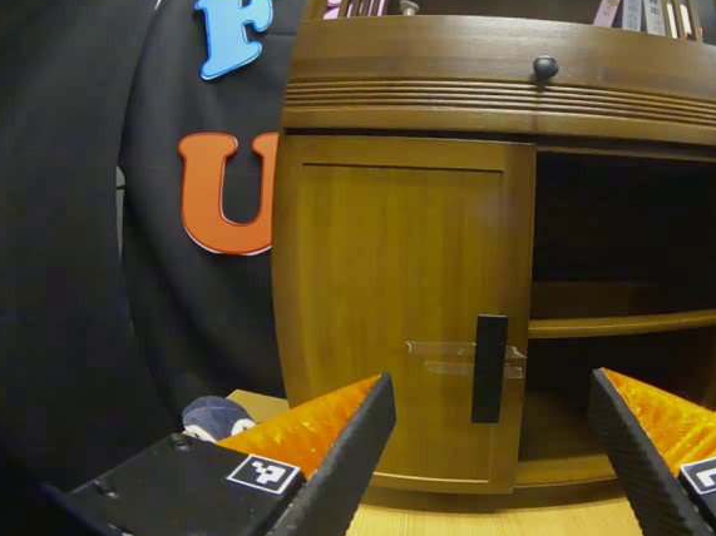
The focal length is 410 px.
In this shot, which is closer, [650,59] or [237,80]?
[650,59]

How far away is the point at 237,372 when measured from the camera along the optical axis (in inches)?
41.14

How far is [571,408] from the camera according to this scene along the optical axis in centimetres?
62.1

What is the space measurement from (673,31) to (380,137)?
603 mm

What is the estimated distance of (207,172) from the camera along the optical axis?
927mm

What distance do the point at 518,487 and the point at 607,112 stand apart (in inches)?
22.81

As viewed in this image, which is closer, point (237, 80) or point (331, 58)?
point (331, 58)

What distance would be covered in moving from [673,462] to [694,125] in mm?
431

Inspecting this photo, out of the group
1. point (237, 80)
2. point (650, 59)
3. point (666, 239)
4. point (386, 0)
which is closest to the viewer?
point (650, 59)

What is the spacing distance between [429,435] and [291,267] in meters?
0.283

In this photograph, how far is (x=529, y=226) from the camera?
0.376 metres

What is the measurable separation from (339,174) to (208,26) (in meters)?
0.863

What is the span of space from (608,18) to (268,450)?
32.20 inches

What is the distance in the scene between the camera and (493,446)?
1.480 feet

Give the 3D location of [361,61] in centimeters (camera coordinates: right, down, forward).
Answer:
(-1.2, -25.1, 39.1)

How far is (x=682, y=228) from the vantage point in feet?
1.460

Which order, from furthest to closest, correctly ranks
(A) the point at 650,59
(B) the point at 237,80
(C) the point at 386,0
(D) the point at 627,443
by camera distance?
(B) the point at 237,80 → (C) the point at 386,0 → (A) the point at 650,59 → (D) the point at 627,443

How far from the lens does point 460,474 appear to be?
47.7cm

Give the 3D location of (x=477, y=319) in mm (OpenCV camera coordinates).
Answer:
(123, 65, 413)

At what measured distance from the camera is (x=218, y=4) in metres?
0.856

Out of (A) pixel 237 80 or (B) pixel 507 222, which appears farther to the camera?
(A) pixel 237 80

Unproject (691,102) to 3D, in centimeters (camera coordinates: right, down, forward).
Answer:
(35.6, -20.3, 28.9)

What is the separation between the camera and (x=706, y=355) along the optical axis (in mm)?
374
